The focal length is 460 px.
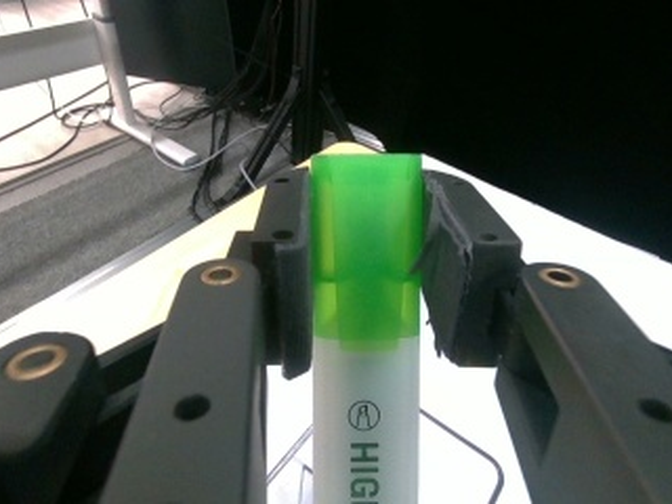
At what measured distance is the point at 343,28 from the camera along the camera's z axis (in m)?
1.271

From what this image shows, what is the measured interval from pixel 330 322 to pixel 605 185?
44.20 inches

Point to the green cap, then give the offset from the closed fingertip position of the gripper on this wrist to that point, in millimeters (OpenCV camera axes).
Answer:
(366,253), offset (2, 5, -16)

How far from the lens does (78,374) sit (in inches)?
2.33

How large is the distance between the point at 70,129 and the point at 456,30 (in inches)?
54.96

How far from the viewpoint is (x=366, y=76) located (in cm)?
129.7

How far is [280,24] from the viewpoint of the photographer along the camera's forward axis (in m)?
1.411

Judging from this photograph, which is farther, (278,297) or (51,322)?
(51,322)

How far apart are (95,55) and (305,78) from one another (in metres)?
0.715

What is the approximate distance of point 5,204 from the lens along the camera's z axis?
1345mm

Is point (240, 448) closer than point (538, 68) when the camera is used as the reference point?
Yes

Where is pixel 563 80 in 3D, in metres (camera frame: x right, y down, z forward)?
(0.489, -0.368, 0.975)

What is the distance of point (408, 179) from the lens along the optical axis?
9.5 centimetres

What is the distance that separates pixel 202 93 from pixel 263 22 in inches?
22.77

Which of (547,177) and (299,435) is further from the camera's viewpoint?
(547,177)

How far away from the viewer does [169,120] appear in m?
1.741

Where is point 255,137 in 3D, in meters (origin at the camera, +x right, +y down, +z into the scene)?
(-0.307, -0.435, 1.732)

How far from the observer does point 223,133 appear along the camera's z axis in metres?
1.715
